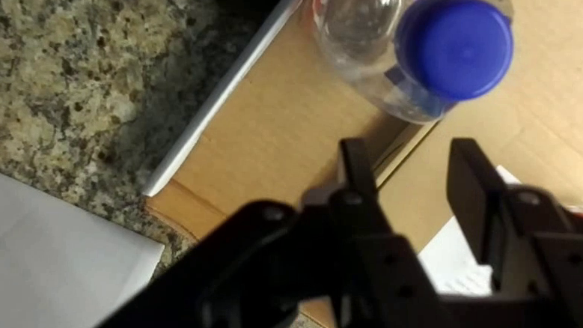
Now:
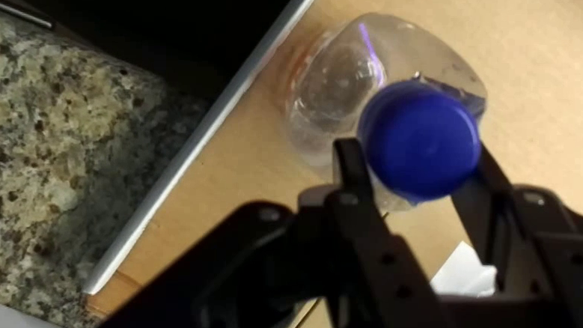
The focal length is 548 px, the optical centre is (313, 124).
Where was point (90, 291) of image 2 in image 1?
[148, 193]
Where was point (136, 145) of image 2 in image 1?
[189, 63]
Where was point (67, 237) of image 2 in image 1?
[127, 146]
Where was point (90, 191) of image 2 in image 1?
[147, 105]
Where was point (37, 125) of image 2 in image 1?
[99, 41]
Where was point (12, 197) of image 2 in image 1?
[78, 107]
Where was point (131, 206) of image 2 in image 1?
[184, 120]
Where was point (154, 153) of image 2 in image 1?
[206, 71]
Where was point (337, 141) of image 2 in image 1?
moved
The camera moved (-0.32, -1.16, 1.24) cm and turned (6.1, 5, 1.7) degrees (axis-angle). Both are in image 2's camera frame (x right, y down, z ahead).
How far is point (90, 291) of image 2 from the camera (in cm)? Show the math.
Same point in image 1: (148, 193)
Lens distortion: small
Corrected for the turn = (148, 193) rotated by (-6.1, -5, -1.7) degrees = (93, 262)
Shift in y = 262 - 291 = -29 px
Pixels from centre = 262 - 124 = 138 px
Depth = (focal length * move down - pixels from centre * move ahead) / shift = (548 * (-1.16) - 138 * 1.24) / (-29) = (-635.68 - 171.12) / (-29) = -806.8 / (-29) = 27.8 cm
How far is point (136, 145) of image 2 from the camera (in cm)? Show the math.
Same point in image 1: (189, 63)
Lens distortion: small
Corrected for the turn = (189, 63) rotated by (-6.1, -5, -1.7) degrees = (138, 125)
Shift in y = 125 - 145 = -20 px
Pixels from centre = 125 - 124 = 1 px
Depth = (focal length * move down - pixels from centre * move ahead) / shift = (548 * (-1.16) - 1 * 1.24) / (-20) = (-635.68 - 1.24) / (-20) = -636.92 / (-20) = 31.8 cm
